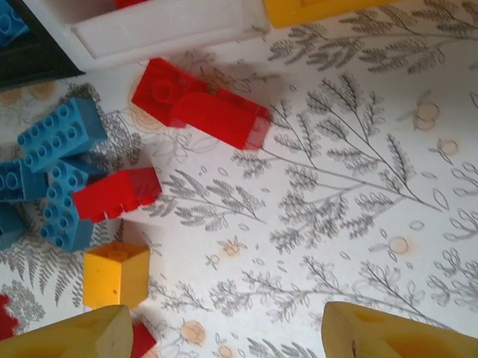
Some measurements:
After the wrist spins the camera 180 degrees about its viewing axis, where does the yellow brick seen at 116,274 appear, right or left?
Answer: right
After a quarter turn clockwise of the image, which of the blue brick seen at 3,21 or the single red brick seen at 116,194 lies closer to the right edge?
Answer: the blue brick
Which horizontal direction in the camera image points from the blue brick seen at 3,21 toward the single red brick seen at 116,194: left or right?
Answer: right
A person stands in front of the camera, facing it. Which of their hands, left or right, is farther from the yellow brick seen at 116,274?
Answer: left
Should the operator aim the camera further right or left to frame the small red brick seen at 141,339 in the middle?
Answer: left
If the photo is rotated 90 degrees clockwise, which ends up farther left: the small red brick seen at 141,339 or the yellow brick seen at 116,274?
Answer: the small red brick
